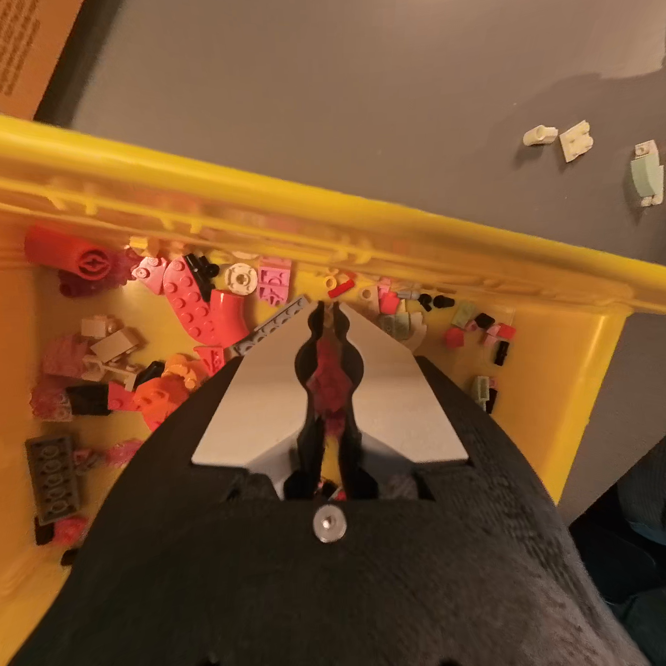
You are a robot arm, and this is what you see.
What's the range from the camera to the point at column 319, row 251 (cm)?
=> Its depth is about 8.8 centimeters.
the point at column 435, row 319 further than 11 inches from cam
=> No.
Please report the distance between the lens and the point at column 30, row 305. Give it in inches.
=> I'd say 5.1 inches.
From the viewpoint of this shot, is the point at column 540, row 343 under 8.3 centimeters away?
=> No.
